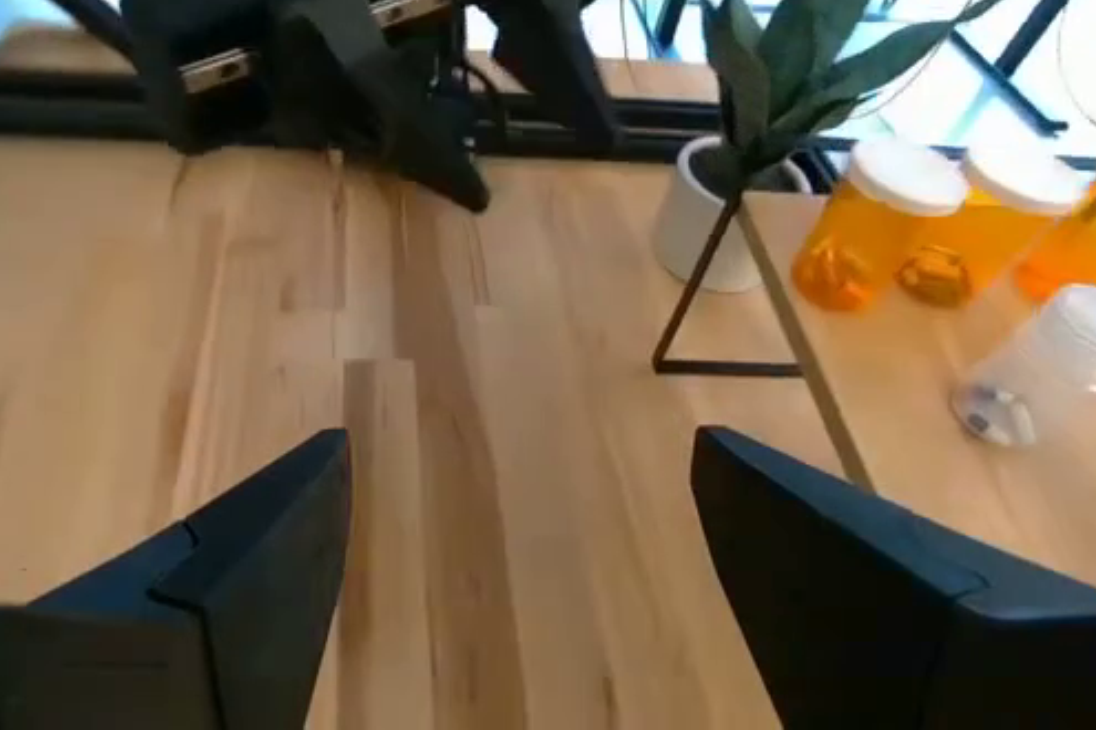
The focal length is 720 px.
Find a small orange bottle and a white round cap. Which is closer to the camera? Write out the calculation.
Small orange bottle: at (902, 186), depth ≈ 27.5 cm
White round cap: at (1094, 328), depth ≈ 24.7 cm
Depths: 24.7 < 27.5
Closer to the camera: white round cap
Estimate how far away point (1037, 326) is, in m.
0.261
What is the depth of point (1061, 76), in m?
2.801
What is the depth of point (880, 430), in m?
0.277
